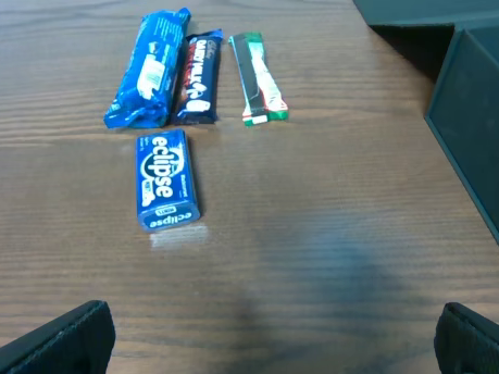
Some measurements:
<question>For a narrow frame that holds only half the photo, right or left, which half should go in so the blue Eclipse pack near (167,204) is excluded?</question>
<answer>Right</answer>
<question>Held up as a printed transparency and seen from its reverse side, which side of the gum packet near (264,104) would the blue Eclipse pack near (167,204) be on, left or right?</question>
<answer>Right</answer>
